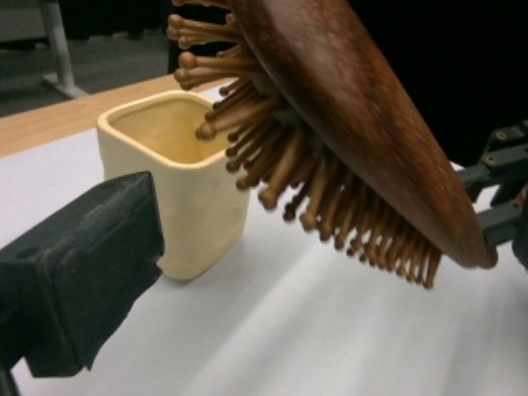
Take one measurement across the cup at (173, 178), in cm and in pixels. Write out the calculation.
True span ≈ 12.8 cm
Edges: (141, 100), (210, 266)
Apparent span = √((210 − 141)² + (266 − 100)²) = 180 px
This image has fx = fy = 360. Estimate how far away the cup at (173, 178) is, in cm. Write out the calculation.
Distance from the camera = focal length × true span / apparent span = 360 × 12.8 / 180 = 25.6 cm
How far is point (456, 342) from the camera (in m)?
0.285
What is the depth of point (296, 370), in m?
0.240
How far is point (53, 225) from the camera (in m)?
0.063
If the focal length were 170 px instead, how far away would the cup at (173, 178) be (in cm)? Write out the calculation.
Distance from the camera = focal length × true span / apparent span = 170 × 12.8 / 180 = 12.1 cm
